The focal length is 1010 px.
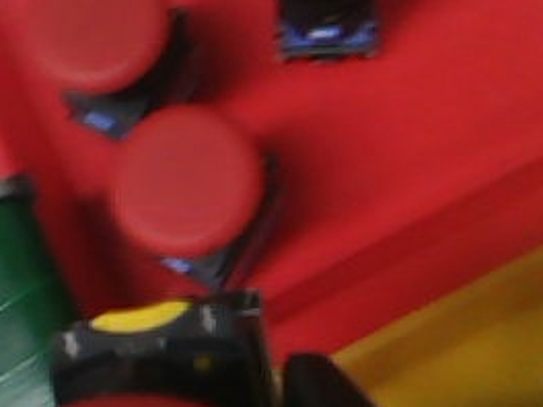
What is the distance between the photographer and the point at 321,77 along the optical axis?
0.33 metres

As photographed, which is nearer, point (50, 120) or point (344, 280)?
point (344, 280)

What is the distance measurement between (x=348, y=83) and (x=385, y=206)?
41 millimetres

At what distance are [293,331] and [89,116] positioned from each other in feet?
0.28

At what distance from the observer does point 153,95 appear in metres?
0.29

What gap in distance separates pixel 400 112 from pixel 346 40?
3.2 cm

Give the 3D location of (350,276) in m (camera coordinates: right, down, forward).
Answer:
(0.022, 0.021, 0.295)

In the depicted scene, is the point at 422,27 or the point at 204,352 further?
the point at 422,27

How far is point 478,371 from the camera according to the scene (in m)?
0.31

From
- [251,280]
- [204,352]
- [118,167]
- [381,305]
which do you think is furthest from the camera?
[251,280]

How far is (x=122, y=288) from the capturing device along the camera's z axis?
31.6 cm

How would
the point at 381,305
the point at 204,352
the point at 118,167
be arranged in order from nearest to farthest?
the point at 204,352 < the point at 118,167 < the point at 381,305

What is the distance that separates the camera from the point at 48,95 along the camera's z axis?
0.33 meters

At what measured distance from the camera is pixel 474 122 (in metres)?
0.32

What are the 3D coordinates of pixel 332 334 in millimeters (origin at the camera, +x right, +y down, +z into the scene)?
(16, 35, 283)

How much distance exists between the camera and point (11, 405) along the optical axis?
247mm

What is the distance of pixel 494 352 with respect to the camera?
31.1 centimetres

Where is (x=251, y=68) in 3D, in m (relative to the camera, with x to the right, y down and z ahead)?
(-0.006, -0.044, 0.329)

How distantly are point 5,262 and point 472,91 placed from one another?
0.508 feet

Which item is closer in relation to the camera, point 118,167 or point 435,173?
point 118,167

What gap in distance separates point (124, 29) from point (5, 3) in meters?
0.10

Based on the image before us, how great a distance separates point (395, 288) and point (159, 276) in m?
0.07

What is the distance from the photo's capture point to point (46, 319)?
252 millimetres
